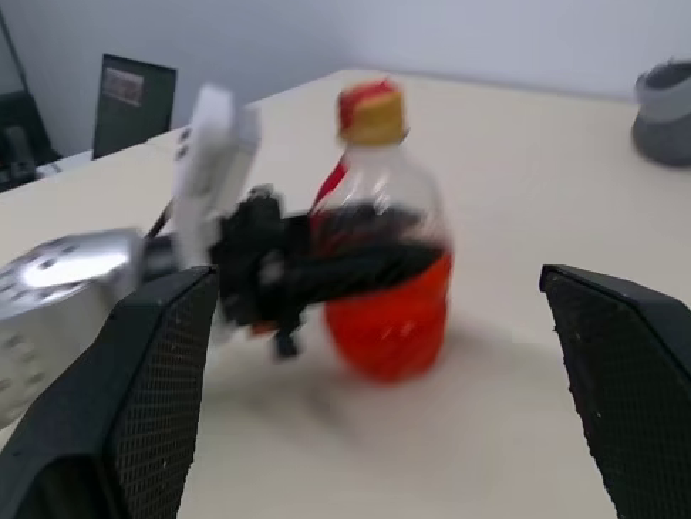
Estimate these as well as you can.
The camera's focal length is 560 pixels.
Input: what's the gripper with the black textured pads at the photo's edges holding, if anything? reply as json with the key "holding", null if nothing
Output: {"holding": null}
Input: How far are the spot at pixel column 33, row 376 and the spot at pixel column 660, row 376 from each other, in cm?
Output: about 24.5 centimetres
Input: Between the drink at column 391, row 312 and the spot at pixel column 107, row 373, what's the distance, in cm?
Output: about 21.8 centimetres
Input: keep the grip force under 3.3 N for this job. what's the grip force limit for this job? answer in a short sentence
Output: the grip force should stay under 3.3 N.
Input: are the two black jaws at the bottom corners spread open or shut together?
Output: spread open
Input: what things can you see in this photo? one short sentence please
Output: there's a bottle with a red and gold top, a white, silver and black robot hand, two black gripper jaws, a grey rounded object, a dark panel and a pale table.
